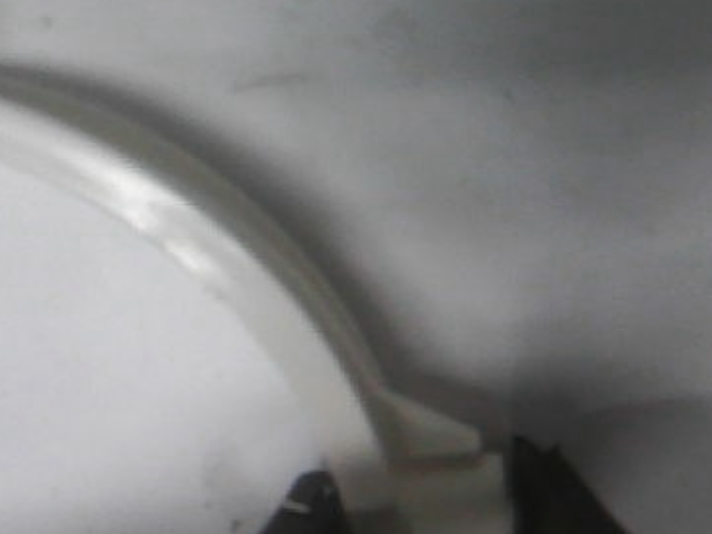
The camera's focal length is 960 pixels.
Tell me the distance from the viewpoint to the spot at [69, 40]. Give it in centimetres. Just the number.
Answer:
11.8
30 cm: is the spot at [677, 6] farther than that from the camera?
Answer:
no
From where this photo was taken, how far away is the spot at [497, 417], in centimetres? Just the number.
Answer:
12.2
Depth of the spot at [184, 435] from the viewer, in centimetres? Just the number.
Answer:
12.7
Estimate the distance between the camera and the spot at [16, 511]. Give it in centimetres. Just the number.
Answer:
13.1
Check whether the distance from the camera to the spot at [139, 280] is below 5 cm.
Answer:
no
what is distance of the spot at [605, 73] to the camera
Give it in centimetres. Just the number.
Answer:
11.4
